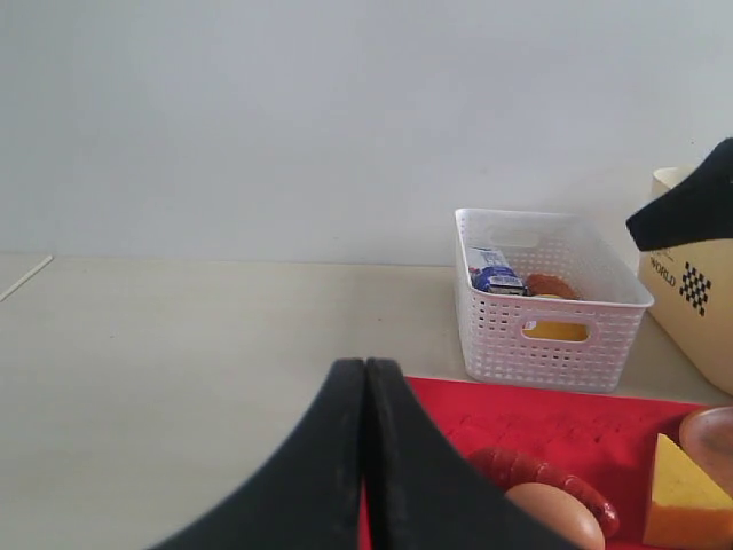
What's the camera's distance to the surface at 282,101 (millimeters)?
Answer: Along the camera's viewing axis, the surface at 282,101 is 620 millimeters out.
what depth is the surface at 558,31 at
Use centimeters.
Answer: The surface at 558,31 has a depth from the camera of 57.8 centimeters.
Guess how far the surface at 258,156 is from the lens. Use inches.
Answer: The estimated depth of the surface at 258,156 from the camera is 25.6 inches.
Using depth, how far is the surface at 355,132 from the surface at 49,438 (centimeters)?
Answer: The direct distance between the surface at 355,132 and the surface at 49,438 works out to 40.9 centimeters.
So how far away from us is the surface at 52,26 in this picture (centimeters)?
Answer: In this image, the depth of the surface at 52,26 is roughly 59.5 centimeters.
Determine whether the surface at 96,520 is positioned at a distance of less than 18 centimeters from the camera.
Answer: No
